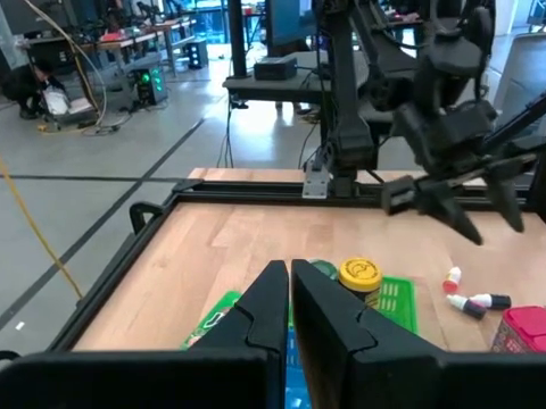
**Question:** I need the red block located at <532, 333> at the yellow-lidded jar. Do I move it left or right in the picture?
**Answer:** left

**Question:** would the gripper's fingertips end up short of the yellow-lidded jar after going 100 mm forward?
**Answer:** yep

